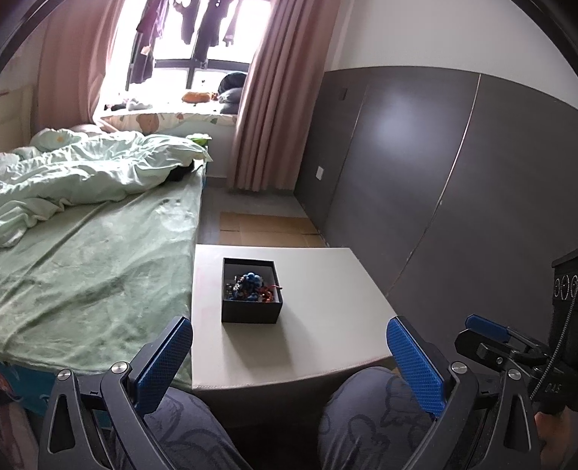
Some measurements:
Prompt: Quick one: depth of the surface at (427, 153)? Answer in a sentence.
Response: In camera coordinates, the surface at (427, 153) has a depth of 29.5 inches.

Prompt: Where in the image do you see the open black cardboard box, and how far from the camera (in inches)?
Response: (251, 292), 16.4 inches

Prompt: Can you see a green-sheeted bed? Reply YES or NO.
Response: YES

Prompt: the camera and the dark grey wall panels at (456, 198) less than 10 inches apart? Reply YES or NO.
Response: NO

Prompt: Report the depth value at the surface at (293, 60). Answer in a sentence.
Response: The surface at (293, 60) sits 53.4 inches from the camera.

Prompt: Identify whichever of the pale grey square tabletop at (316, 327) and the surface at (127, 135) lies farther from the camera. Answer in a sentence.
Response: For the pale grey square tabletop at (316, 327) versus the surface at (127, 135), the deeper object is the surface at (127, 135).

